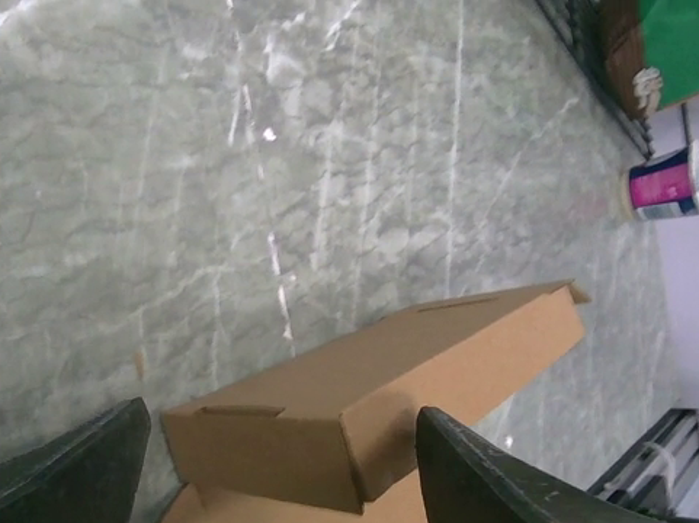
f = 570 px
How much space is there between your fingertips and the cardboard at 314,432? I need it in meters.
0.013 meters
